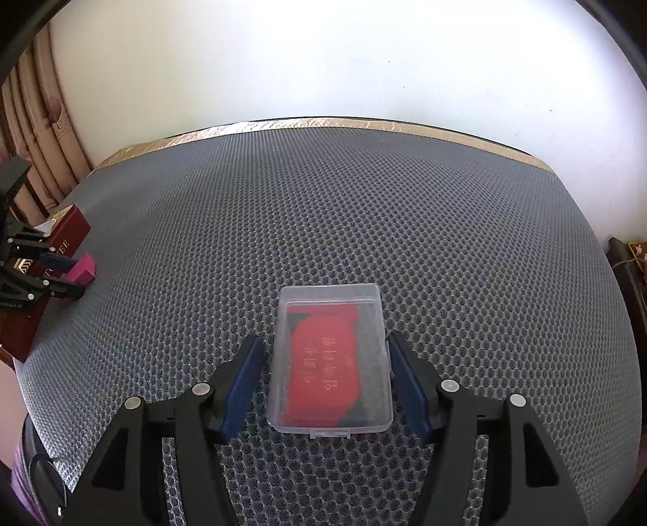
- Camera-to-surface at 183,315 range?
- Around 145 mm.
- Let me know the depth of the surface at 336,109.
- Around 408 mm.
- depth of the surface at 258,474
- Around 90 mm.
- For the surface at 168,116 and the surface at 377,281, how much farther from the camera is the first?
- Around 263 mm.
- Checking: how far is the surface at 248,360 from my camera right now?
- Around 96 mm.
- is the surface at 413,444 closer than 150 mm to the camera
True or false?
- True.
